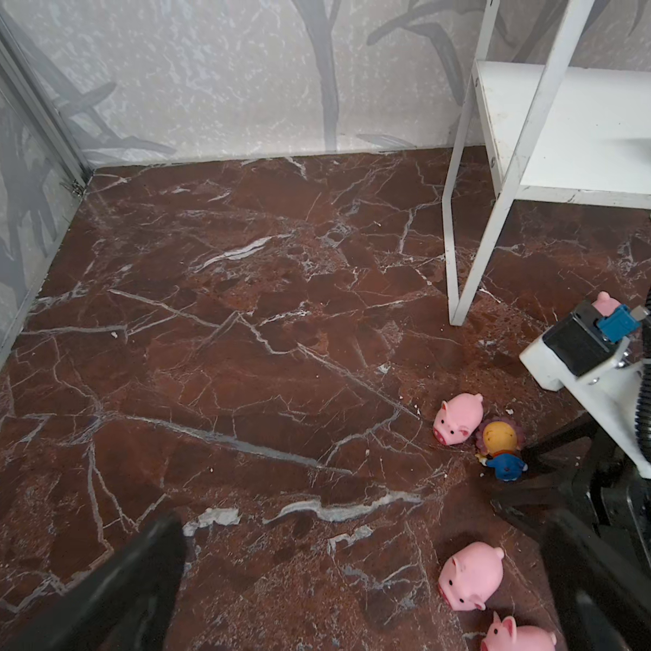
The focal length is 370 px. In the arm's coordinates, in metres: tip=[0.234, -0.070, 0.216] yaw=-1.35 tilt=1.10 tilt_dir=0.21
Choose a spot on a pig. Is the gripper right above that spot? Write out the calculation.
Pig: at (471, 573)
Spot straight below the gripper: (351, 586)
Gap right in the image ≈ 0.082 m
Gap up in the image ≈ 0.005 m
Image right, in the arm's axes = (cos(yaw), sin(yaw)) = (cos(-1.35), sin(-1.35)) = (0.219, -0.976)
Image up, in the arm's axes = (-sin(yaw), cos(yaw)) = (0.976, 0.219)
Move = gap right × image right + gap up × image up = 0.082 × (0.219, -0.976) + 0.005 × (0.976, 0.219) = (0.023, -0.079) m
Goal = tip + move = (0.234, -0.070) + (0.023, -0.079) = (0.257, -0.149) m
Distance to move = √(0.023² + (-0.079)²) = 0.082 m
Lined up (within 0.02 m)? 0.082 ≥ 0.02, so no
